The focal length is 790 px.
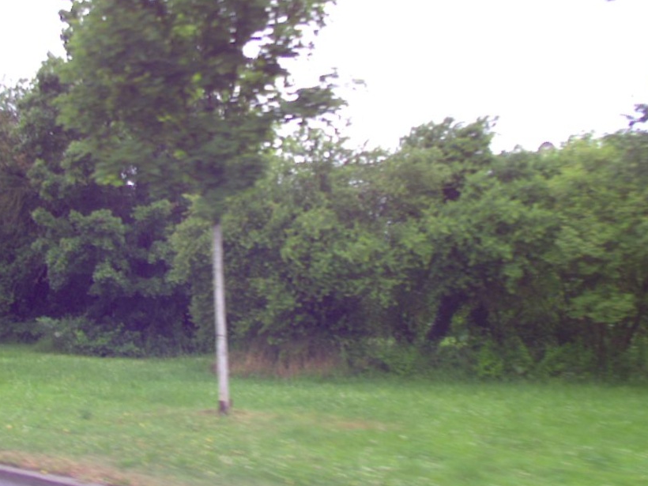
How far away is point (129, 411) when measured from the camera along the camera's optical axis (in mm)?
9366

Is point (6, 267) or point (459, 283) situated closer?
point (459, 283)

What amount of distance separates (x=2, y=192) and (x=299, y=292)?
14571mm

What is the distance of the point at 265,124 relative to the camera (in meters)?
8.90

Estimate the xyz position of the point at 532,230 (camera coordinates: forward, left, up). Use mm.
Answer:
(15995, -3750, 197)

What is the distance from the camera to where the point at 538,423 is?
28.1ft

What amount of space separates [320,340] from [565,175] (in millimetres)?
5847

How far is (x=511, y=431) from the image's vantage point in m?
7.74

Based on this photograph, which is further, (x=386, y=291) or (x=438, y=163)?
(x=438, y=163)

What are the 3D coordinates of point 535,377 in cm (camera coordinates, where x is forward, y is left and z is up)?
(1623, -392, -253)

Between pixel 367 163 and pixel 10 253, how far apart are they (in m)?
16.9

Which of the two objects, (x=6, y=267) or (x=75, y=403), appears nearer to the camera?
(x=75, y=403)

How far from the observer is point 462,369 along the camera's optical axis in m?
16.8

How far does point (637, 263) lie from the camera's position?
51.7 ft

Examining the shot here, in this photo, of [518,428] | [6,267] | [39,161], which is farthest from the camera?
[6,267]

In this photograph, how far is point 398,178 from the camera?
17.7 metres

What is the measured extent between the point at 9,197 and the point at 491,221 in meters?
19.2

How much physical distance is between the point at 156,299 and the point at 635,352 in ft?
42.1

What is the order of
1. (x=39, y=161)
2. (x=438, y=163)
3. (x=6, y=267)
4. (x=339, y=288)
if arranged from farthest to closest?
1. (x=6, y=267)
2. (x=39, y=161)
3. (x=438, y=163)
4. (x=339, y=288)

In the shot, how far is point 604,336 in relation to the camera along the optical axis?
17054 millimetres

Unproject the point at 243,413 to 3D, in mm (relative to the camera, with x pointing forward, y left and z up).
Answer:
(9150, 939, -1934)

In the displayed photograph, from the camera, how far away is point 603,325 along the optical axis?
16924 mm

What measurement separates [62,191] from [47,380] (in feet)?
26.5
